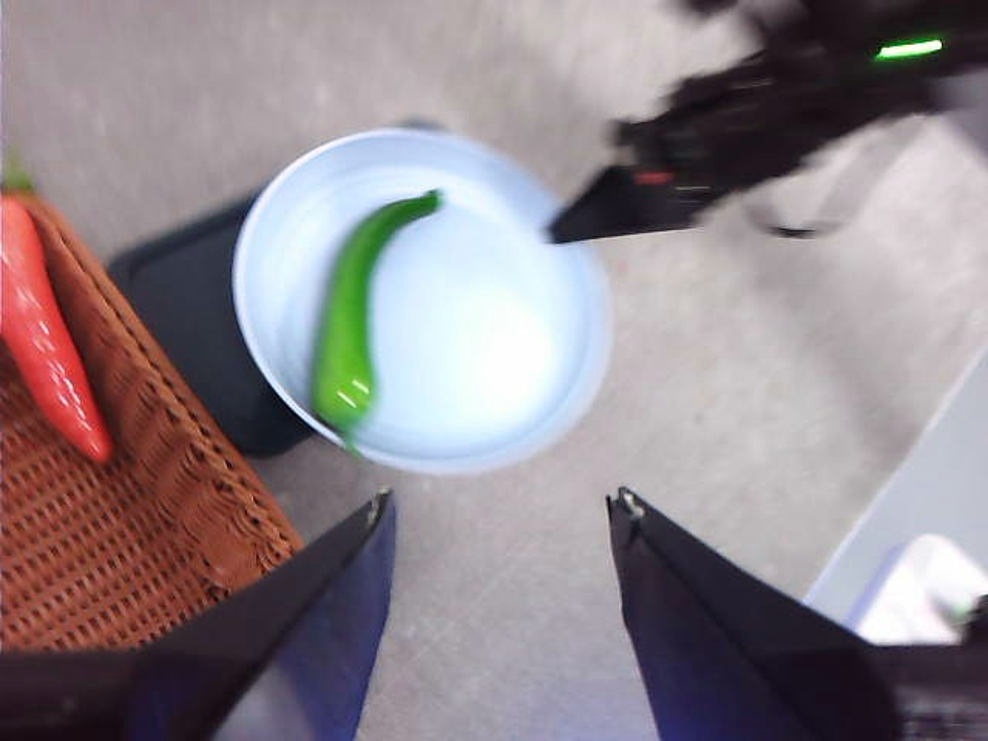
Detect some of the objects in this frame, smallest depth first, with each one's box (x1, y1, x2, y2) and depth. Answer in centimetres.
- green chili pepper: [312, 190, 442, 445], 34.6 cm
- brown wicker basket: [0, 196, 299, 650], 35.2 cm
- red chili pepper: [0, 198, 113, 463], 35.3 cm
- black tray: [110, 195, 312, 455], 43.2 cm
- white bowl: [233, 130, 610, 474], 44.5 cm

